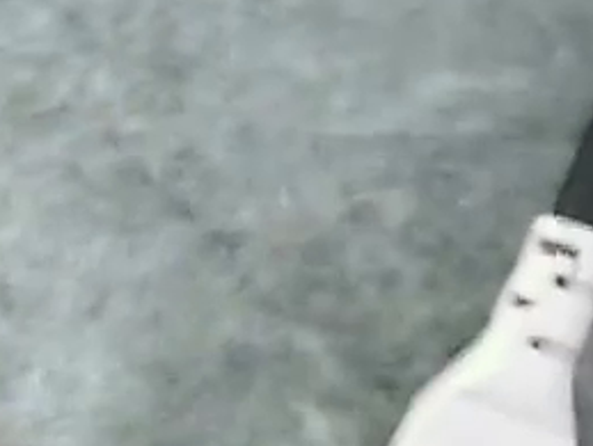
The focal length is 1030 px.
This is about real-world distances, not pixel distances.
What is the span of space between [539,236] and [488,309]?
11mm

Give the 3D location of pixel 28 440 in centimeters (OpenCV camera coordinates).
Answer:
(-3.5, 2.9, 13.2)

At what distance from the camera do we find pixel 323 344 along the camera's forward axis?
13.2cm

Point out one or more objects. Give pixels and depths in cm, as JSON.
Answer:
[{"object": "white plug", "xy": [497, 433], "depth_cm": 12.9}]

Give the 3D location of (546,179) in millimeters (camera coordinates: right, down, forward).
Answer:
(30, -5, 133)

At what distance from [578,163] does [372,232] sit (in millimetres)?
26

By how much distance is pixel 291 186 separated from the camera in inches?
5.28

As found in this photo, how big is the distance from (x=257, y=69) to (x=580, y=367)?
0.179 ft

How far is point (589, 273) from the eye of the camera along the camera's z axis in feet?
0.430

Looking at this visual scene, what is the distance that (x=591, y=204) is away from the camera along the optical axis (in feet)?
0.431

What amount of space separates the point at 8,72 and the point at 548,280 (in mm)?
75

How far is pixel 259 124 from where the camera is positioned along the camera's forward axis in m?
0.135

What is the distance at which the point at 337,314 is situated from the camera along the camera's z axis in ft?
0.433

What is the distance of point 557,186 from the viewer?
0.434ft

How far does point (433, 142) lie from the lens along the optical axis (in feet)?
0.438
